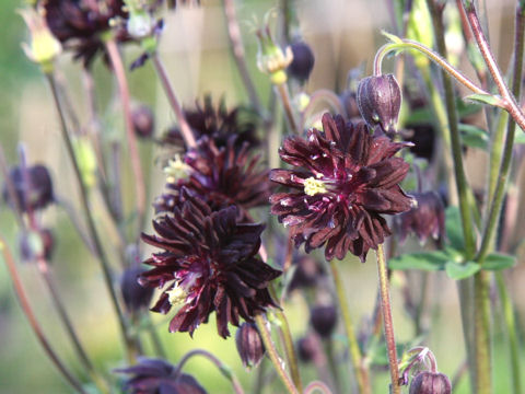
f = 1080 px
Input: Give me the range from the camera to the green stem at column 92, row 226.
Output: 397 mm
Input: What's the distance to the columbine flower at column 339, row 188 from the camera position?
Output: 293 mm
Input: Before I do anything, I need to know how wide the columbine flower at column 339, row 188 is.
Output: 37 mm
